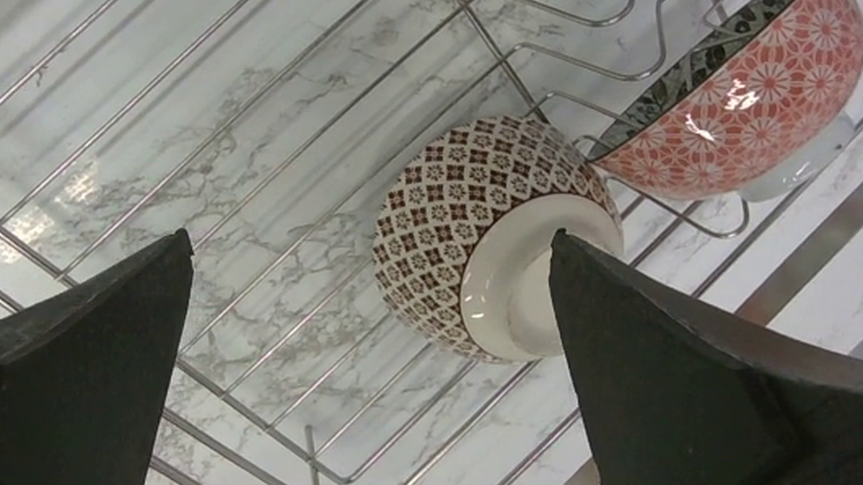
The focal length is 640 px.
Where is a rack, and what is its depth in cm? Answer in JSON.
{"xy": [293, 223], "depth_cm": 29.7}
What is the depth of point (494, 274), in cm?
24.0
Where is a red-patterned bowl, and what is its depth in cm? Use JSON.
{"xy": [743, 114], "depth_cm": 21.0}
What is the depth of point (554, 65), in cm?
32.0
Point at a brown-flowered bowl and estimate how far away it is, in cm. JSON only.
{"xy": [471, 215], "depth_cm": 24.6}
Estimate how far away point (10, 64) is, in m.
0.238
